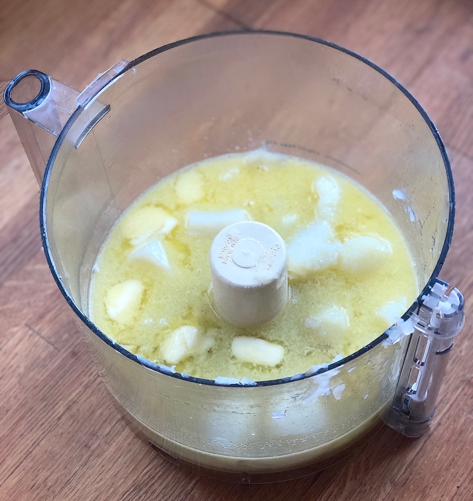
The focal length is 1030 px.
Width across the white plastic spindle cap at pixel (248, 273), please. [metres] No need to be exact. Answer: It measures about 0.04m.
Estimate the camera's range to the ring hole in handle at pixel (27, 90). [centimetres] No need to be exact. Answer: Somewhere near 52cm.
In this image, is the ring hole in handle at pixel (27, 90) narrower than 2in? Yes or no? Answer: yes
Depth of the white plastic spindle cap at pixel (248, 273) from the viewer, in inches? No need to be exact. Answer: Maybe 20in.
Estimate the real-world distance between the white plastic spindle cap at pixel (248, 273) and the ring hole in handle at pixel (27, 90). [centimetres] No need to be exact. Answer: Somewhere around 14cm.
